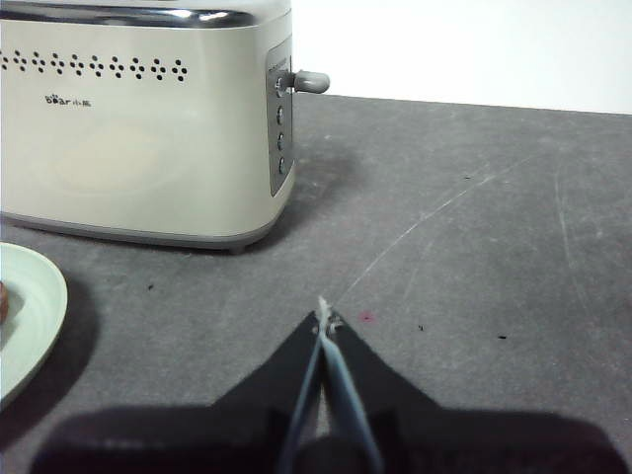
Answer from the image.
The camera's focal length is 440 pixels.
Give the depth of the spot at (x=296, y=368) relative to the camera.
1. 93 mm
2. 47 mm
1
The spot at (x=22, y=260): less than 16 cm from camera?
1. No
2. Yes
1
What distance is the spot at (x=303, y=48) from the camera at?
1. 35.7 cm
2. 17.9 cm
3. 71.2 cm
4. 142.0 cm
3
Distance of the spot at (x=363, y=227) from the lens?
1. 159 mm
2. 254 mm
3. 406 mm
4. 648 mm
3
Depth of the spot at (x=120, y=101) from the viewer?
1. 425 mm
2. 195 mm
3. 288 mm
3
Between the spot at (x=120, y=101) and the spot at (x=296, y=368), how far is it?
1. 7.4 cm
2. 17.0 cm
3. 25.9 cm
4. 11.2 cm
3
